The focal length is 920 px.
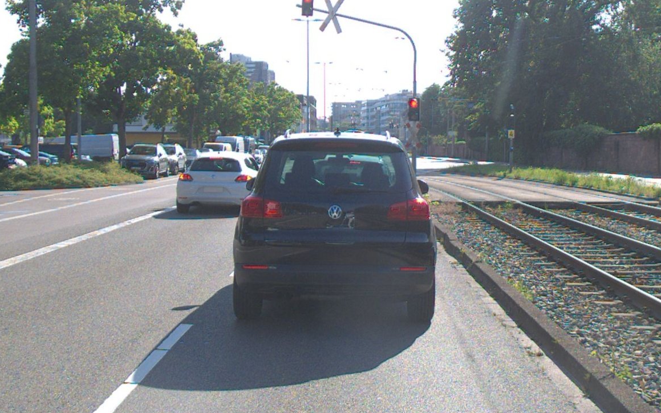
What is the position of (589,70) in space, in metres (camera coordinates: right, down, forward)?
(18.81, -9.40, 65.66)

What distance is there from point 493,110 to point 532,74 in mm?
8414

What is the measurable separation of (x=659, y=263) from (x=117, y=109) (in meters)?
45.2

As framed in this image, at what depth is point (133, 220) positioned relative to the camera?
1918 centimetres

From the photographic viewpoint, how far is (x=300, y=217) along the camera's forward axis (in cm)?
766

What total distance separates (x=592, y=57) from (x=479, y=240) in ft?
177

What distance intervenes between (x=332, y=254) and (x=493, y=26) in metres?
66.2

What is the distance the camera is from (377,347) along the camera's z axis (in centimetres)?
735

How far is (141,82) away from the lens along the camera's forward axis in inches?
2008

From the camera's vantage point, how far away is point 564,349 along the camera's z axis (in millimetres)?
7008

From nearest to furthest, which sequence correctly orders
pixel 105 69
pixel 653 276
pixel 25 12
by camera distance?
pixel 653 276 < pixel 25 12 < pixel 105 69

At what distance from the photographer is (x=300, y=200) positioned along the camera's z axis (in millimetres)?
7697

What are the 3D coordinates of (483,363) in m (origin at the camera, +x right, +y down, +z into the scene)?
(1.12, 1.10, 6.79)

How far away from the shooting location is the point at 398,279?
7.63 metres

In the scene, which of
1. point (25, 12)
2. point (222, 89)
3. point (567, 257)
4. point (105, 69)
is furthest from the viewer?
point (222, 89)

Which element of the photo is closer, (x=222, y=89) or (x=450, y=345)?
(x=450, y=345)

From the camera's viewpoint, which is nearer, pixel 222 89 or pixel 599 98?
pixel 599 98

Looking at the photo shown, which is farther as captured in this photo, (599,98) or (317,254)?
(599,98)

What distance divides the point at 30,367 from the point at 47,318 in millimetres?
1979

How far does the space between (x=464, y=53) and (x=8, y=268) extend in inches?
2612

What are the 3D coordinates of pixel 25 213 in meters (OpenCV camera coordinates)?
(-7.68, 0.14, 23.78)

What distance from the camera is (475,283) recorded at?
11.1 metres

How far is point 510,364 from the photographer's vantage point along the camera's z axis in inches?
267
